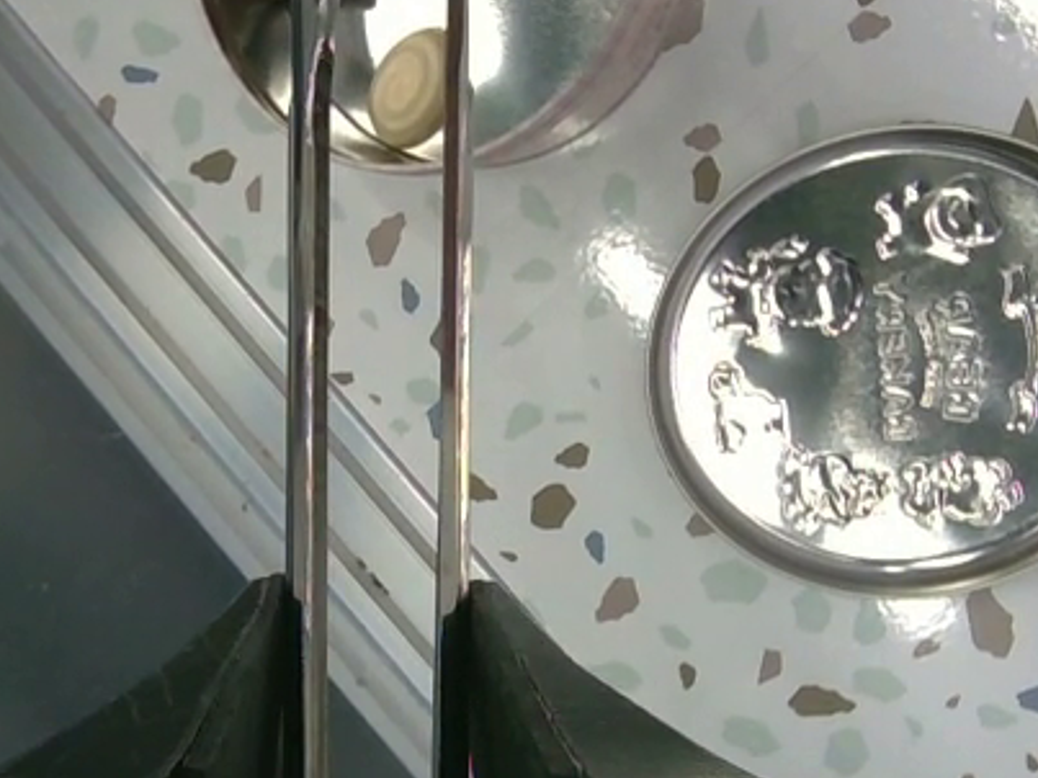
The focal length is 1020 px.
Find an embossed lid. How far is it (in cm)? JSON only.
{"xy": [918, 336], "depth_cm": 29.4}
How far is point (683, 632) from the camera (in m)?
0.354
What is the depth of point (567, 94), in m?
0.258
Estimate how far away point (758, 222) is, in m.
0.302
